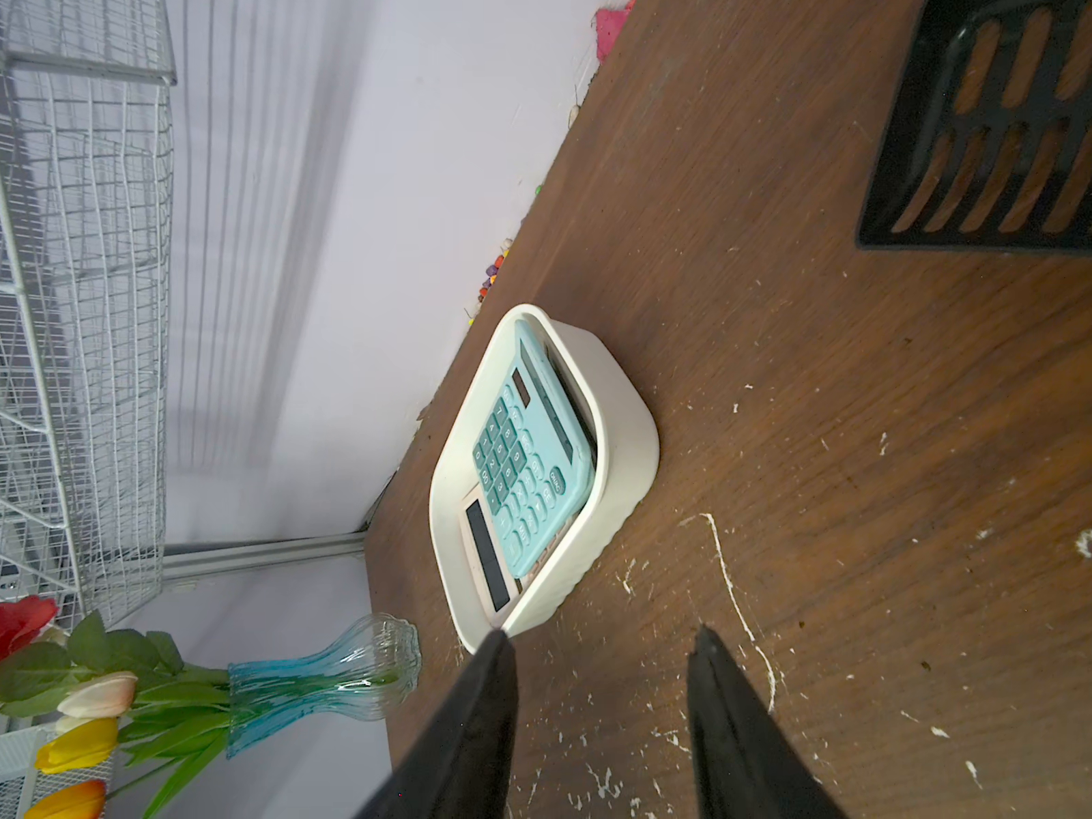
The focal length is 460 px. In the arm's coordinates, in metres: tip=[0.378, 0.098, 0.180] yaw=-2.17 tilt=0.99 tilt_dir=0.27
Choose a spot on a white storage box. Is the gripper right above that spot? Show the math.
White storage box: pixel (609, 405)
Spot straight below the gripper: (889, 549)
Error right in the image ≈ -0.127 m
Error up in the image ≈ 0.066 m
Image right, in the arm's axes = (cos(yaw), sin(yaw)) = (cos(-2.17), sin(-2.17)) = (-0.564, -0.826)
Image up, in the arm's axes = (-sin(yaw), cos(yaw)) = (0.826, -0.564)
Move = error right × image right + error up × image up = -0.127 × (-0.564, -0.826) + 0.066 × (0.826, -0.564) = (0.126, 0.068) m
New position = tip + move = (0.378, 0.098) + (0.126, 0.068) = (0.504, 0.166) m
Distance to move = √(0.126² + 0.068²) = 0.143 m
Lined up (within 0.02 m)? 0.143 ≥ 0.02, so no
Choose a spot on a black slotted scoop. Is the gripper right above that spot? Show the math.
Black slotted scoop: pixel (1068, 132)
Spot straight below the gripper: (889, 549)
Error right in the image ≈ 0.068 m
Error up in the image ≈ 0.151 m
Image right, in the arm's axes = (cos(yaw), sin(yaw)) = (cos(-2.17), sin(-2.17)) = (-0.564, -0.826)
Image up, in the arm's axes = (-sin(yaw), cos(yaw)) = (0.826, -0.564)
Move = error right × image right + error up × image up = 0.068 × (-0.564, -0.826) + 0.151 × (0.826, -0.564) = (0.086, -0.141) m
New position = tip + move = (0.378, 0.098) + (0.086, -0.141) = (0.464, -0.043) m
Distance to move = √(0.086² + (-0.141)²) = 0.165 m
Lined up (within 0.02 m)? 0.165 ≥ 0.02, so no
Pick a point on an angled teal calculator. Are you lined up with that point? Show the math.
Angled teal calculator: pixel (532, 448)
Spot straight below the gripper: (889, 549)
Error right in the image ≈ -0.200 m
Error up in the image ≈ 0.041 m
Image right, in the arm's axes = (cos(yaw), sin(yaw)) = (cos(-2.17), sin(-2.17)) = (-0.564, -0.826)
Image up, in the arm's axes = (-sin(yaw), cos(yaw)) = (0.826, -0.564)
Move = error right × image right + error up × image up = -0.200 × (-0.564, -0.826) + 0.041 × (0.826, -0.564) = (0.147, 0.142) m
New position = tip + move = (0.378, 0.098) + (0.147, 0.142) = (0.525, 0.240) m
Distance to move = √(0.147² + 0.142²) = 0.204 m
Lined up (within 0.02 m)? 0.204 ≥ 0.02, so no
